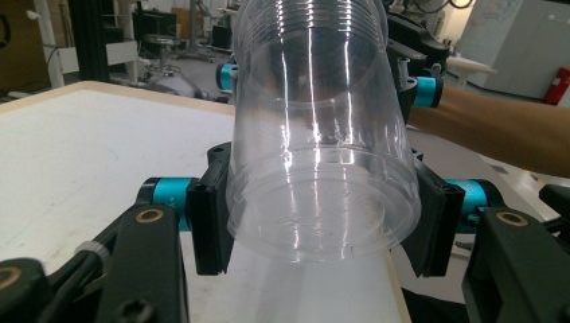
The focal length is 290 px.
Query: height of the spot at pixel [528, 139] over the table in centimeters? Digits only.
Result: 11.8
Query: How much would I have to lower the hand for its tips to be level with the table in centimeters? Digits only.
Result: 12.7
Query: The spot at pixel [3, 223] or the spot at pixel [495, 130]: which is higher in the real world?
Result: spot at pixel [495, 130]
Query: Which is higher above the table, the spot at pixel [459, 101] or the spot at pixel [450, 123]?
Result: spot at pixel [459, 101]
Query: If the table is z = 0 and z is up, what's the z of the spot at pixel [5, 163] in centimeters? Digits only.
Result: 0.0
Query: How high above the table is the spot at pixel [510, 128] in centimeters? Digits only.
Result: 12.5
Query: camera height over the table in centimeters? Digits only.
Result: 18.1
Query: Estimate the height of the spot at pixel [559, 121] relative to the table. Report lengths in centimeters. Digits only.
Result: 14.0
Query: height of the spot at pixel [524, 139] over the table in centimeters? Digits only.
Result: 11.7
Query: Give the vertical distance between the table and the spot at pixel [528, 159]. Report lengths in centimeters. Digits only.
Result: 9.8
